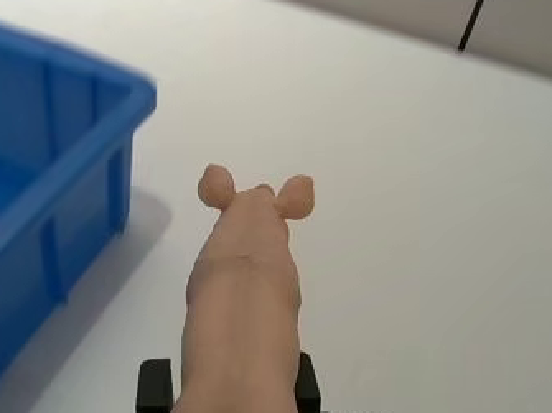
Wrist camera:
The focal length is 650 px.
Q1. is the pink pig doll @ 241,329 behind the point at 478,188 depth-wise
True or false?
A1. false

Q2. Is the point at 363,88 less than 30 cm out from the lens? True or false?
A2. false

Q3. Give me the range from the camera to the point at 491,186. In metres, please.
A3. 0.376

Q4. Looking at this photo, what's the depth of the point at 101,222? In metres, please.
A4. 0.276

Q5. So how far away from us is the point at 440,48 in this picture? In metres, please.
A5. 0.481

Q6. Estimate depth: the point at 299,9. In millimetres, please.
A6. 491

